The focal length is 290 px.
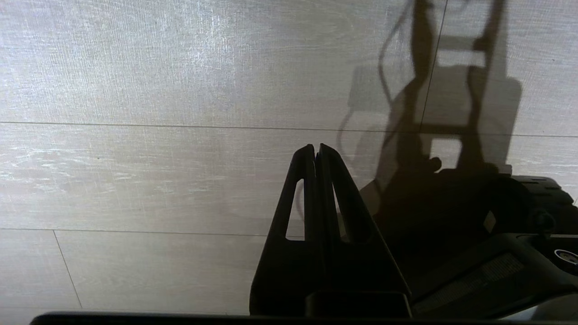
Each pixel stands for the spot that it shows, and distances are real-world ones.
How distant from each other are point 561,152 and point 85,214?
782mm

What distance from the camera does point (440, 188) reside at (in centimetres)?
47.5

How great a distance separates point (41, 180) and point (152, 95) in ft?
0.847

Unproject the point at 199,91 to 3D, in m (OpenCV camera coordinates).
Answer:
(-0.128, -0.106, 0.418)

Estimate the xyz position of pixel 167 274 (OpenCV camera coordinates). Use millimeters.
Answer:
(-235, 208, 563)

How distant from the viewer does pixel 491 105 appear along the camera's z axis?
419 mm

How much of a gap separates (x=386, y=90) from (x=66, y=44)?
17.43 inches

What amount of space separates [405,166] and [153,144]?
1.285 ft

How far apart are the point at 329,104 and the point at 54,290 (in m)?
0.654

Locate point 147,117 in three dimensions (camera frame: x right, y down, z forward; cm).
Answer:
(-21.0, -7.2, 43.5)

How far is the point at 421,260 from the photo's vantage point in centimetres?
53.0

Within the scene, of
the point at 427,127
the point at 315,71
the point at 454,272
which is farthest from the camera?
the point at 427,127

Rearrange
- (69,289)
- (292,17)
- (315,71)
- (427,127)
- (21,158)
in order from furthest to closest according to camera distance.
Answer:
(69,289) → (21,158) → (427,127) → (315,71) → (292,17)

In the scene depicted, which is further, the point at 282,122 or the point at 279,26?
the point at 282,122

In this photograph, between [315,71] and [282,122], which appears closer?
[315,71]

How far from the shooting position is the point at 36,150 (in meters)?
0.462

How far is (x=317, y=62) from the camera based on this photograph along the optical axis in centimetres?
39.9

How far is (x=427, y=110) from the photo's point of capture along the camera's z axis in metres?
0.423

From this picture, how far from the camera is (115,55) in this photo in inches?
15.73

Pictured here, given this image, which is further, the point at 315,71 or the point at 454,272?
the point at 315,71

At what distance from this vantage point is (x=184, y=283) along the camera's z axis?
57.1 cm

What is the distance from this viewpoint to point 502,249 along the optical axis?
29.3cm
